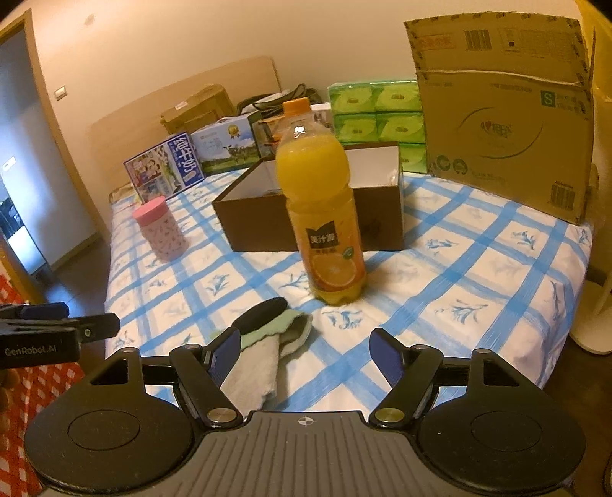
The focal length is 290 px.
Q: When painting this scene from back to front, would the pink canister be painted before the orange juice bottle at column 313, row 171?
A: yes
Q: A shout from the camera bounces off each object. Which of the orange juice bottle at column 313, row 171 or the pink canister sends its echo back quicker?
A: the orange juice bottle
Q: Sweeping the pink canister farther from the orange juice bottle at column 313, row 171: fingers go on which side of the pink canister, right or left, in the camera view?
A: right
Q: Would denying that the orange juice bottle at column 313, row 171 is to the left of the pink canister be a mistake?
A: no
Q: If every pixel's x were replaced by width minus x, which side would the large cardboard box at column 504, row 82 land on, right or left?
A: left
